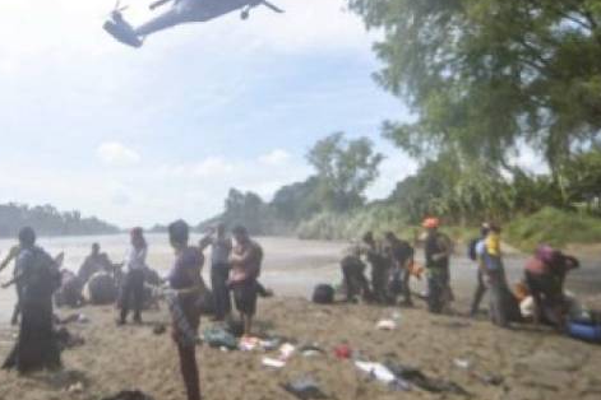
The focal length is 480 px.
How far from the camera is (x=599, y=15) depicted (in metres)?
14.7

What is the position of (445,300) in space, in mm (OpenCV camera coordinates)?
(3233, 2279, 12055)

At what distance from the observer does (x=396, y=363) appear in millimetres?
7459

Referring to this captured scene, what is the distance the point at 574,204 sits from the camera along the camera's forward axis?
3072 cm

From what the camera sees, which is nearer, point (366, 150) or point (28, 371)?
point (28, 371)

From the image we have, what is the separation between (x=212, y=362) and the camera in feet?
24.8

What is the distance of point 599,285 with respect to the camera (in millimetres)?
16208

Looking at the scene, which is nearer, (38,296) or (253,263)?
(38,296)

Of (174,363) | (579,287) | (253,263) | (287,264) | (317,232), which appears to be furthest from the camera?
(317,232)

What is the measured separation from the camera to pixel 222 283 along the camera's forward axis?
34.9 ft

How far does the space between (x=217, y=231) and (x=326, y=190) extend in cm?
6465

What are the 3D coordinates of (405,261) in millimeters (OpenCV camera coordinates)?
(2534, 1538, 13053)

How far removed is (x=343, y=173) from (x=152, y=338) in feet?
218

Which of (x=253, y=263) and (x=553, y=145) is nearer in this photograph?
(x=253, y=263)

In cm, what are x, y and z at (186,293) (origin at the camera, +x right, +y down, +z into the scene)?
(-128, 102, 527)

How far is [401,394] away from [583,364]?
10.7 feet

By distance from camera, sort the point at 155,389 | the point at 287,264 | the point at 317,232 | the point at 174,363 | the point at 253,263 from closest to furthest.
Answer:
the point at 155,389 → the point at 174,363 → the point at 253,263 → the point at 287,264 → the point at 317,232

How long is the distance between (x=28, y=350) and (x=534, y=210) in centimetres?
2986

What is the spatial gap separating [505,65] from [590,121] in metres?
3.01

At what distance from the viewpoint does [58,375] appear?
688cm

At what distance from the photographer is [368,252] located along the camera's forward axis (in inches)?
526

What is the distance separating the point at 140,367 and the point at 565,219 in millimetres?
26027

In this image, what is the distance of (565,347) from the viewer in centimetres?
893
